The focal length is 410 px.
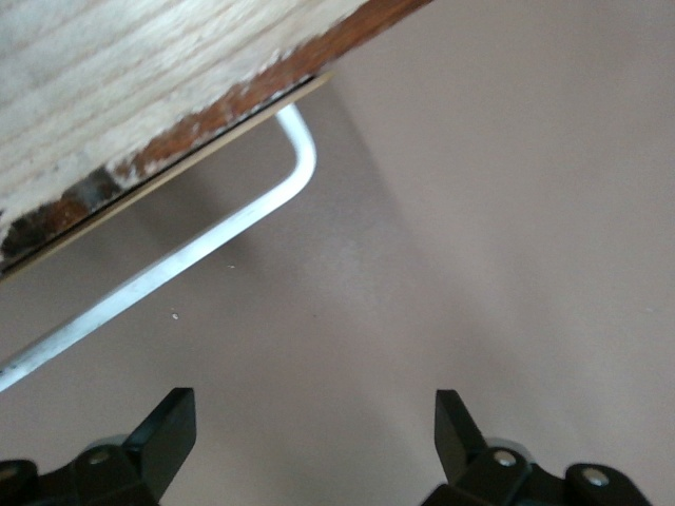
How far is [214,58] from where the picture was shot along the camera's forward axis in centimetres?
13.0

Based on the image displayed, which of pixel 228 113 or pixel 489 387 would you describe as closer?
pixel 228 113

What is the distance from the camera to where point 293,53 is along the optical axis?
5.24 inches

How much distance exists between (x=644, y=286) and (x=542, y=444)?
0.199 m

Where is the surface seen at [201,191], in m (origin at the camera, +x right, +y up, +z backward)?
(-0.098, 0.047, -0.289)

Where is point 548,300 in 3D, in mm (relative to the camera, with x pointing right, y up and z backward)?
(202, -42, -394)

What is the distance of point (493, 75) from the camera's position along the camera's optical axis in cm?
33.6

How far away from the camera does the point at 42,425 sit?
287 millimetres

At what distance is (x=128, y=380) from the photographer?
298 mm

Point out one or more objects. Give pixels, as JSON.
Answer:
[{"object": "handle", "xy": [212, 237]}]

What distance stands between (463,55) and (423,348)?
0.247 meters

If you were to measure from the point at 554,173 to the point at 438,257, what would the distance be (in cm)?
13.6

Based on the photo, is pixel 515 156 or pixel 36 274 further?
pixel 515 156

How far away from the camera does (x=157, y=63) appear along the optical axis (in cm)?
12.8

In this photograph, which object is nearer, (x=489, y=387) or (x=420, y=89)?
(x=420, y=89)

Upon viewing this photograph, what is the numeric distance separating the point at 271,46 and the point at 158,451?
0.130 metres

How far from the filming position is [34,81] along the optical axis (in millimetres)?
126

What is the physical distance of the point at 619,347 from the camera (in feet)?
1.423
